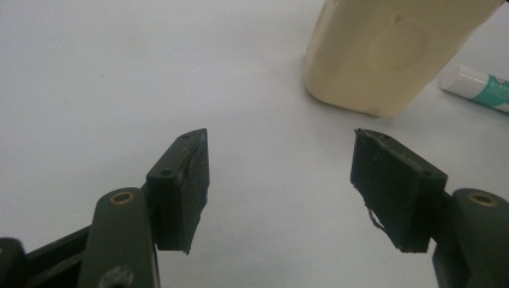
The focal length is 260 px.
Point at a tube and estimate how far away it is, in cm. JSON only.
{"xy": [480, 90], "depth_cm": 23.5}
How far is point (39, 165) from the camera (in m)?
0.142
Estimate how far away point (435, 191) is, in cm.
6.9
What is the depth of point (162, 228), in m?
0.071
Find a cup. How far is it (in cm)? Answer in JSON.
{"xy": [385, 54], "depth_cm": 16.0}
